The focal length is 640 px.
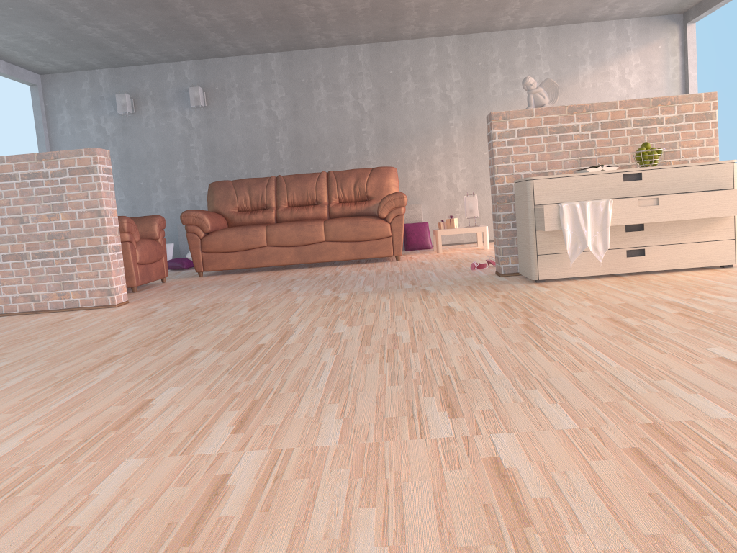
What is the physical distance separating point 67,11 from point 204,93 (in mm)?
2154

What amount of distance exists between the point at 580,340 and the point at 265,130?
6.21 meters

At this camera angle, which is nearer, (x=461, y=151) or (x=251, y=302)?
(x=251, y=302)

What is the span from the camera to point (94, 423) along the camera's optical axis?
169 cm

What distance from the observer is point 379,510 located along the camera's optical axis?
107cm

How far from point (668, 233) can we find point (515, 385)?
2.41 meters

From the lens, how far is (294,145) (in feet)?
25.4

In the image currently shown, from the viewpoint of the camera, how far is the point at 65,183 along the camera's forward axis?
419 centimetres

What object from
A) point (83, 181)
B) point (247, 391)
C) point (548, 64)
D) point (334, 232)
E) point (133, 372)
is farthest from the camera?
point (548, 64)

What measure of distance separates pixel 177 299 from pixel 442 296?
1.98 meters

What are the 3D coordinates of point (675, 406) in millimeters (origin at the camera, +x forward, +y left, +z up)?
(1445, -695, -294)

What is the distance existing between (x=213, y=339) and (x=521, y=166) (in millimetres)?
2323

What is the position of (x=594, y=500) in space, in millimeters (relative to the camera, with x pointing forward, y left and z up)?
(1038, -367, -363)

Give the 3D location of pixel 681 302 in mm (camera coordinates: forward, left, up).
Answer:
(2710, -1331, -112)

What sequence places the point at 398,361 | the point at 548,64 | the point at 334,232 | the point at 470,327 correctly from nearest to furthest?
the point at 398,361 → the point at 470,327 → the point at 334,232 → the point at 548,64

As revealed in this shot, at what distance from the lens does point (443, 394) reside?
169 centimetres

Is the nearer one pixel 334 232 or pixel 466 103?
pixel 334 232

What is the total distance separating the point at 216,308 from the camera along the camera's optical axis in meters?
3.79

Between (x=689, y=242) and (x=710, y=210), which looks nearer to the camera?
(x=710, y=210)

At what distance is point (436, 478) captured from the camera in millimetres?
1170

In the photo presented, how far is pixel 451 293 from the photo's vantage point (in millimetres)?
3585

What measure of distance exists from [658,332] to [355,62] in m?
6.17

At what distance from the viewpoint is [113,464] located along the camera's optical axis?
1381mm
